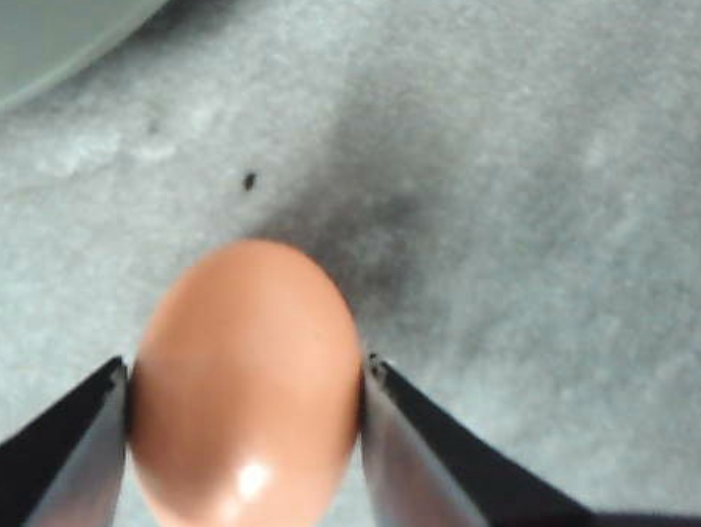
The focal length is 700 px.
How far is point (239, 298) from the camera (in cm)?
11.7
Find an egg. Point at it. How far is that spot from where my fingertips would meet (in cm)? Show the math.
Where the fingertips would meet: at (253, 375), depth ~ 13.4 cm
Egg: at (246, 378), depth ~ 11.0 cm
Forward = object depth - fingertip depth = 11.0 - 13.4 = -2.4 cm
Right of the fingertips ~ -0.1 cm
Down from the fingertips ~ -0.4 cm
Total distance = sqrt(forward**2 + right**2 + down**2) = sqrt((-2.4)**2 + (-0.1)**2 + (-0.4)**2) = 2.4 cm
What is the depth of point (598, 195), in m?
0.137
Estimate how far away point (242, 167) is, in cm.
14.9
